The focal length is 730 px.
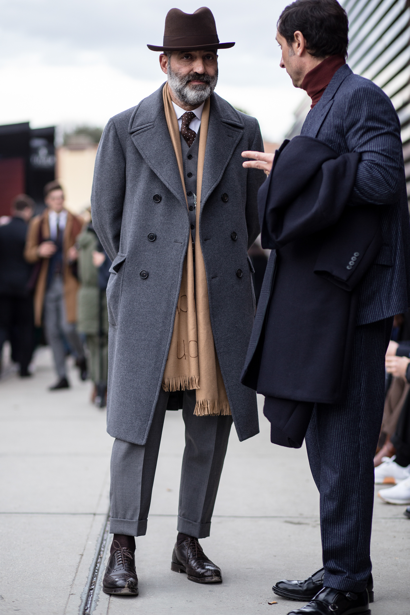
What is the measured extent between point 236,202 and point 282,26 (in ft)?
2.39

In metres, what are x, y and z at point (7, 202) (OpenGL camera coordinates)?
(-3.25, 1.73, -11.95)

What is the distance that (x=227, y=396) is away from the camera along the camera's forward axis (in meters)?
2.86

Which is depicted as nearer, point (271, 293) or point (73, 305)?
point (271, 293)

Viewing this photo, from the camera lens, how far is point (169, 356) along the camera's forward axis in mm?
2797

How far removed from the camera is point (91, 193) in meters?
2.87

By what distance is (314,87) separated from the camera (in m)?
2.46

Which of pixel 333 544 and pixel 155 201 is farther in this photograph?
pixel 155 201

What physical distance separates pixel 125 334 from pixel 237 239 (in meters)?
0.59

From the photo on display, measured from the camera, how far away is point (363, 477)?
237cm

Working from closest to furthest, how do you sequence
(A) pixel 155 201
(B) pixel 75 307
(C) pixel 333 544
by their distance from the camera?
1. (C) pixel 333 544
2. (A) pixel 155 201
3. (B) pixel 75 307

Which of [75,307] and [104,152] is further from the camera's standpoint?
[75,307]

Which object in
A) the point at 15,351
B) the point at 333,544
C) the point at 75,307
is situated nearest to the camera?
the point at 333,544

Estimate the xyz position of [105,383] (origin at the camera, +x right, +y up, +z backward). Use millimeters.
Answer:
(-952, -722, -6949)

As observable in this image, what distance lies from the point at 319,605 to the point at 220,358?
37.4 inches

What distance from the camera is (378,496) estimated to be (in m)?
4.00

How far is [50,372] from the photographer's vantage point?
9.80 m

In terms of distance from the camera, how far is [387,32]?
22.7ft

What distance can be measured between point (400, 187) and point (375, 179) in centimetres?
14

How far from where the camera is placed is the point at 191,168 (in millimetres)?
2873

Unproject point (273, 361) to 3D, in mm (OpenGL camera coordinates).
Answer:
(227, -179, -2412)

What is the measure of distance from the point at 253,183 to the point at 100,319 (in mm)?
4150

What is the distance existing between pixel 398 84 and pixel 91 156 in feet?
81.1
